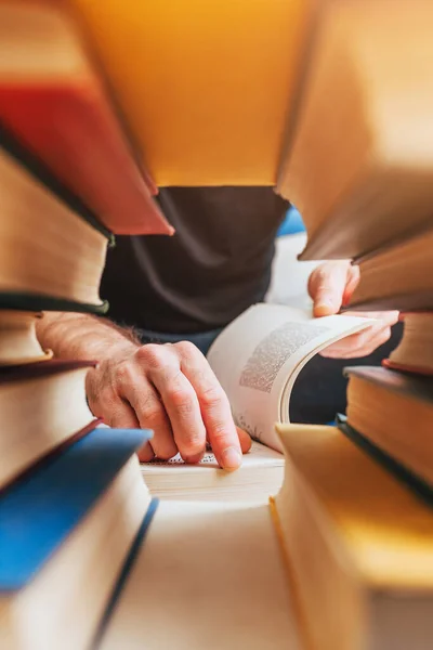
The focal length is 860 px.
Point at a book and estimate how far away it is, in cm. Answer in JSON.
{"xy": [206, 583], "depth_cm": 48.6}
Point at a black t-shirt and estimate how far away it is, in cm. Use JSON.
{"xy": [196, 261], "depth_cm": 123.7}
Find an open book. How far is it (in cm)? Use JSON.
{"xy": [252, 400], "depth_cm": 83.8}
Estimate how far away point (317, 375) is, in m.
1.19
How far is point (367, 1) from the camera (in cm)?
39.7
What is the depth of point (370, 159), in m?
0.39
